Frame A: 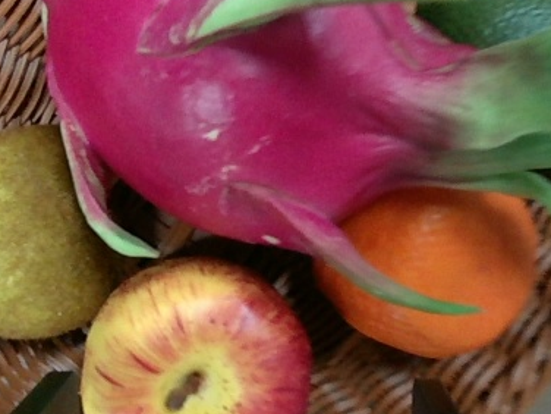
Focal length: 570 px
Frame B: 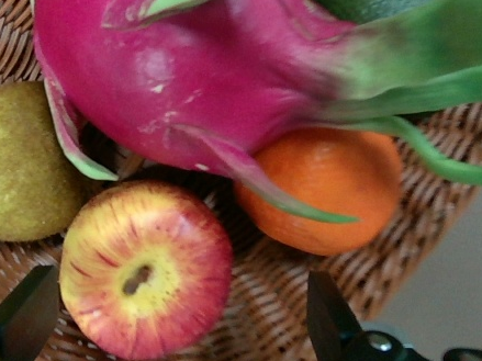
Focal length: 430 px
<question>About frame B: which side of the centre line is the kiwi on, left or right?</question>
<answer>left</answer>
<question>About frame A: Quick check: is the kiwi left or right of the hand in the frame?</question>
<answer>left</answer>
